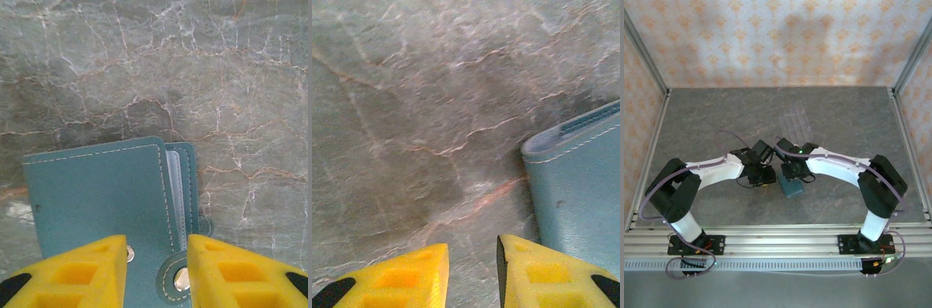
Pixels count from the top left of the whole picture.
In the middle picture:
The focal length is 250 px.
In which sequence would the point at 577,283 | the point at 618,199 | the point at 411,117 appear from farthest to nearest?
the point at 618,199
the point at 411,117
the point at 577,283

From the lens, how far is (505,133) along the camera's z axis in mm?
104

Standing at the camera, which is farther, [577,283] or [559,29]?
[559,29]

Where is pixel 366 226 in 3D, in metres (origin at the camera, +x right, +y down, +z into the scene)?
(-0.038, 0.027, 0.095)

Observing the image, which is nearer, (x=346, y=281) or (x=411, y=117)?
(x=346, y=281)

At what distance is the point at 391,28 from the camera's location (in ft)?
0.254

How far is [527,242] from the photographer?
0.082 meters

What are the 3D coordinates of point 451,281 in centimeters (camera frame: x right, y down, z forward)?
(-0.7, 6.2, 12.1)

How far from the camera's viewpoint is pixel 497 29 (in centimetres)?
8.9

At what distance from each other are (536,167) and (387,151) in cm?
5.5

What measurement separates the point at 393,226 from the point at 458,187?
0.030 metres

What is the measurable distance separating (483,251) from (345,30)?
0.105 meters

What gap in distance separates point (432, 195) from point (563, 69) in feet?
0.246

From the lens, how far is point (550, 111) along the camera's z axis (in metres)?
0.109

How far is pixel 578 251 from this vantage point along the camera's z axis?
0.116m

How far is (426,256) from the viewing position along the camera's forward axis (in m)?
0.077

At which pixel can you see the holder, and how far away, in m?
[607, 193], 0.107 m

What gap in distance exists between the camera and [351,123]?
0.269 feet
